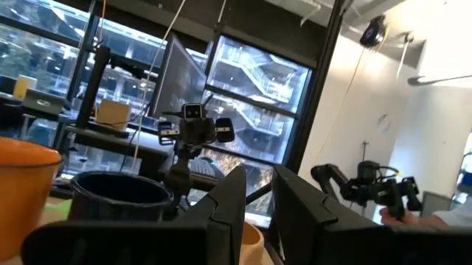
1. The gripper needs to line up with the navy mug located at <123, 205>; what side-to-side move does that take? Give it in mm. Count right as positive.
-115
2. Which way in the onboard image, up or down, gets the tool pointing at the navy mug located at <123, 205>?
down
3. How far must the end effector move forward until its tips are level with the navy mug located at <123, 205>? Give it in mm.
85
